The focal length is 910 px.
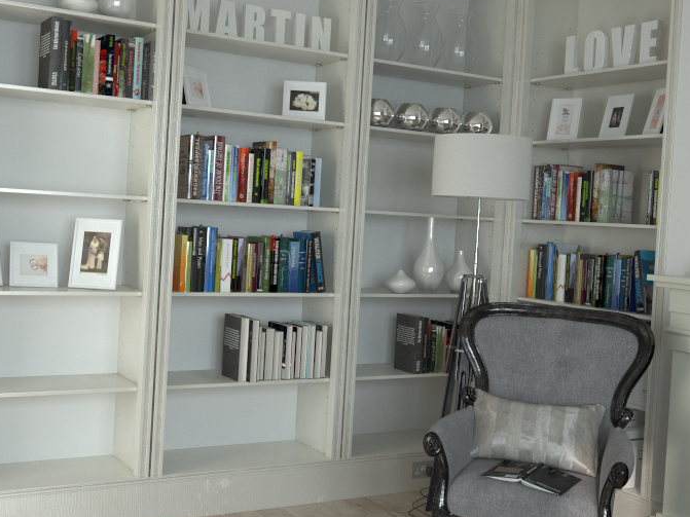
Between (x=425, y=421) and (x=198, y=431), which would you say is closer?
(x=198, y=431)

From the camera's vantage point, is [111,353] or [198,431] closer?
[111,353]

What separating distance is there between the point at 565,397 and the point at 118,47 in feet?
7.63

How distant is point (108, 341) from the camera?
411 cm

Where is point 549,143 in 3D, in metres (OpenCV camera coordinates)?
(1.04, -0.59, 4.72)

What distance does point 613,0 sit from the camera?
15.8 ft

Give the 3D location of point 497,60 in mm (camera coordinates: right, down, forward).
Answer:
(811, -1063, 4927)

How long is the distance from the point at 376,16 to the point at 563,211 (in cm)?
137

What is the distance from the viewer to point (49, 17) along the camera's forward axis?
357 centimetres

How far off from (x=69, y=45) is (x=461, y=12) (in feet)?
7.19

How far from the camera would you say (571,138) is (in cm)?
472

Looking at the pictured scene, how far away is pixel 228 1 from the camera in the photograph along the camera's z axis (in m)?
4.08

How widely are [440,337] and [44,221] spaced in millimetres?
2072

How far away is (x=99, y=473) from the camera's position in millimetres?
3860

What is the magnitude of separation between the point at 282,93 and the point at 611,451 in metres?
2.27

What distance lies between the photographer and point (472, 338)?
394cm

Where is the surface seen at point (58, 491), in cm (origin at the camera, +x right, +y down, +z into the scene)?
(-116, 95, 365)

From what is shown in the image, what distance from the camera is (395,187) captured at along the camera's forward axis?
493cm

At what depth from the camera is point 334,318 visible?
437 cm

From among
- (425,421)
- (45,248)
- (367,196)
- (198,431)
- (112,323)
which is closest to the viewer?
(45,248)

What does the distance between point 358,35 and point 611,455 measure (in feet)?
7.14

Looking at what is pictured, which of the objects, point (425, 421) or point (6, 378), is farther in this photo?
point (425, 421)

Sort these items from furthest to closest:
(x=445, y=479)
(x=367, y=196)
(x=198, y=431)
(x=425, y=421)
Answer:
(x=425, y=421)
(x=367, y=196)
(x=198, y=431)
(x=445, y=479)
